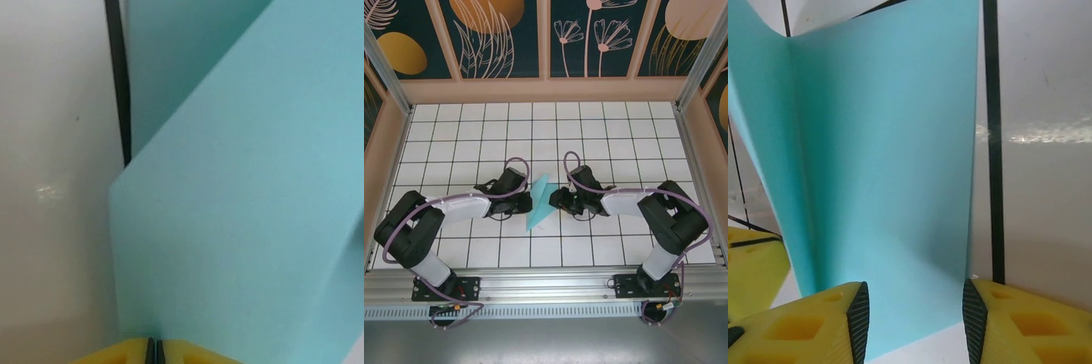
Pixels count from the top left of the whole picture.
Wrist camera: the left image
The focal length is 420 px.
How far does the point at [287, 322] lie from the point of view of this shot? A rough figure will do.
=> 5 inches.
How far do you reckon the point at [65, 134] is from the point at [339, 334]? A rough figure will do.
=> 4 inches.
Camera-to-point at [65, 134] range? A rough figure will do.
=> 4 inches.
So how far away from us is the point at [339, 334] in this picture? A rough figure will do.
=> 5 inches.
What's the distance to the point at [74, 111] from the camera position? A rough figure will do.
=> 4 inches.
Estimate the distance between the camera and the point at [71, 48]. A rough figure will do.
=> 4 inches.
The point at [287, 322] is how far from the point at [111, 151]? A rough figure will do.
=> 3 inches.
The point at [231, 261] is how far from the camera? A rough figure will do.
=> 5 inches.
